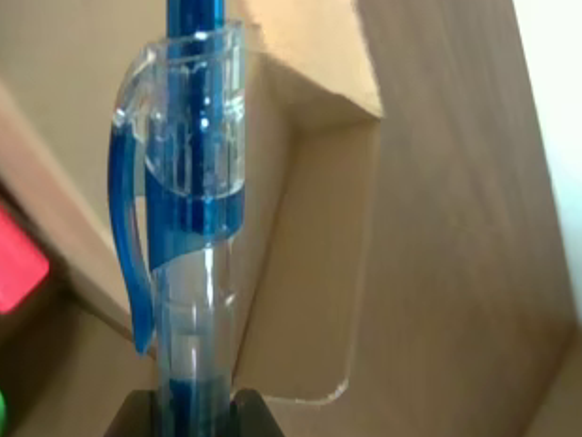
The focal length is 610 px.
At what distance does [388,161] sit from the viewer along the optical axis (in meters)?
0.412

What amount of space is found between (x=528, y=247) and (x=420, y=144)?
0.824ft

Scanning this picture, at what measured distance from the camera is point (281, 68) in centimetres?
25.6

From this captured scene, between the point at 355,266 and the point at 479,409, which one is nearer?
the point at 355,266

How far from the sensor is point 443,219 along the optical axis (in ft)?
1.605

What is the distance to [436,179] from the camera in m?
0.464

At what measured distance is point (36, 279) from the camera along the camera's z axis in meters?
0.182

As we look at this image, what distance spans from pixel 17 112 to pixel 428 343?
0.450m

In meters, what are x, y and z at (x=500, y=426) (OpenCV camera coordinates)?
(0.224, 0.227, 0.709)

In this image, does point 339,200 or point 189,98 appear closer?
point 189,98

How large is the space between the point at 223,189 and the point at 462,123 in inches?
16.48

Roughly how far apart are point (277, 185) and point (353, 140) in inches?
1.58

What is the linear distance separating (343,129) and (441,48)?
0.191 m

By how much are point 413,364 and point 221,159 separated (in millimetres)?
469

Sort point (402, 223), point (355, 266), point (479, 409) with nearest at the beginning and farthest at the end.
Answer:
1. point (355, 266)
2. point (402, 223)
3. point (479, 409)

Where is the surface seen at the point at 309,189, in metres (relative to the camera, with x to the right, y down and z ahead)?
(0.007, -0.012, 0.247)

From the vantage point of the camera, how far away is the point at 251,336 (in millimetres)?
208

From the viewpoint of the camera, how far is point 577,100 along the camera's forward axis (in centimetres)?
52.9

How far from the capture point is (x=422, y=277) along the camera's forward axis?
48.9cm

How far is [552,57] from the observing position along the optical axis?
1.655ft

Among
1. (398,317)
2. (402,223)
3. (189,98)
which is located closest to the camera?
(189,98)

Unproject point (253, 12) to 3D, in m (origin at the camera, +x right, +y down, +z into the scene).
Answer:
(-0.015, -0.081, 0.240)

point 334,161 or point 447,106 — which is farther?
point 447,106
